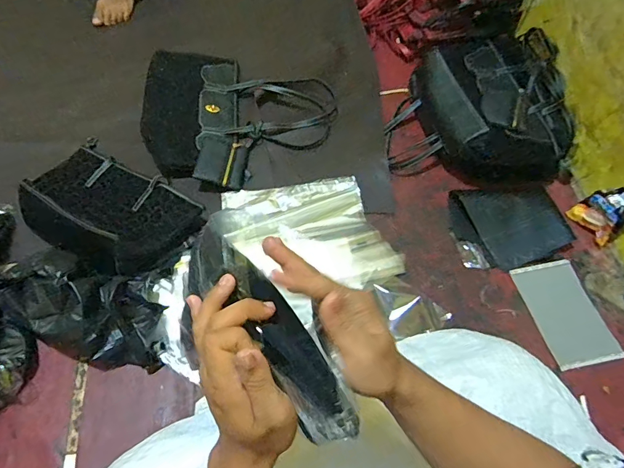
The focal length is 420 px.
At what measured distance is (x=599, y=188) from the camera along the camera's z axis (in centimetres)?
99.2

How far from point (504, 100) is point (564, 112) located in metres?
0.16

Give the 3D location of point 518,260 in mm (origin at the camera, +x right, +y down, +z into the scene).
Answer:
(438, 57, 924)

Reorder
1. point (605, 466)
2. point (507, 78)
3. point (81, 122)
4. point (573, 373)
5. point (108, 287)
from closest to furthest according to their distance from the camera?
point (605, 466), point (108, 287), point (573, 373), point (507, 78), point (81, 122)

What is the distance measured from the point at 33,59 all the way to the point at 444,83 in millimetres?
1422

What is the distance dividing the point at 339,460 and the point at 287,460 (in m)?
0.07

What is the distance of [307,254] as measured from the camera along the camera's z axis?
2.863 feet

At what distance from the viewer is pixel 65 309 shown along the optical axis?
686 mm

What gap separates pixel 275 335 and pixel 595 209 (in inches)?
36.14

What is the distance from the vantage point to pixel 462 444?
1.193 feet

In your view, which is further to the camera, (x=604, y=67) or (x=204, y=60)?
(x=204, y=60)

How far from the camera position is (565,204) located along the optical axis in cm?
102.8

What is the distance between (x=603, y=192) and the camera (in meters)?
0.95

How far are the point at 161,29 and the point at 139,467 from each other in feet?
4.95

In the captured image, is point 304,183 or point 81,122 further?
point 81,122

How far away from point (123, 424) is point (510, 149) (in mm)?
978

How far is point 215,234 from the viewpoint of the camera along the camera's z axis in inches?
34.45

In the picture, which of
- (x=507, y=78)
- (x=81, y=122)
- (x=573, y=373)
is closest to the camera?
(x=573, y=373)

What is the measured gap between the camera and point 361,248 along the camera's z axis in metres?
0.89

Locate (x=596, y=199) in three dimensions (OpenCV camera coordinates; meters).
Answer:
(0.616, -0.075, 0.955)

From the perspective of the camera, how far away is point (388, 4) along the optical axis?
4.189 ft

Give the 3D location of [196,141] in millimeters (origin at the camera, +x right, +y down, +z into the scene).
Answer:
(-279, -222, 989)

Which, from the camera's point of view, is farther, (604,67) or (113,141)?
(113,141)
